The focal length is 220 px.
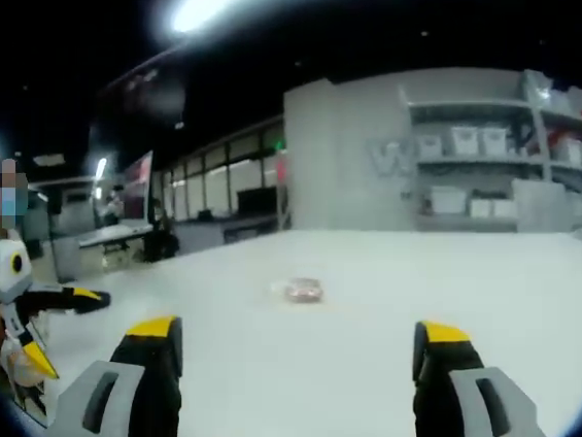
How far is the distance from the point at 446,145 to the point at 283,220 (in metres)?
2.52

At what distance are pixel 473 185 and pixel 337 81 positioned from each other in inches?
98.80

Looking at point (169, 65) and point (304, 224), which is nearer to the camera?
point (169, 65)

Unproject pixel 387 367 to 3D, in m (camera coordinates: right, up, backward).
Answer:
(0.104, -0.159, -0.175)

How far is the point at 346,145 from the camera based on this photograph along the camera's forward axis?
3.01m

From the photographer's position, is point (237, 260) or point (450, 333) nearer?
point (450, 333)

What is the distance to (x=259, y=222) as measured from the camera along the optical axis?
9.594ft

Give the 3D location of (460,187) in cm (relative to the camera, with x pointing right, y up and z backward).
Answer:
(223.3, 42.5, -219.5)

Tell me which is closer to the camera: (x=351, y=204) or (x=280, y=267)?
(x=280, y=267)

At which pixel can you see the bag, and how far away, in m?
(303, 291), 0.370 m

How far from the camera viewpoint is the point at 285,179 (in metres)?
3.38

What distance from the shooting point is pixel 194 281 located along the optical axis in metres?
0.49

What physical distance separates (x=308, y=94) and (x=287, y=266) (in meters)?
3.27

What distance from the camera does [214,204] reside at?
5052mm

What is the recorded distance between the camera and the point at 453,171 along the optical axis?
2229mm

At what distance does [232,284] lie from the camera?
1.529 ft

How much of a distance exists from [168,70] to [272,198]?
3152 mm

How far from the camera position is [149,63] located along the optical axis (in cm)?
53.0
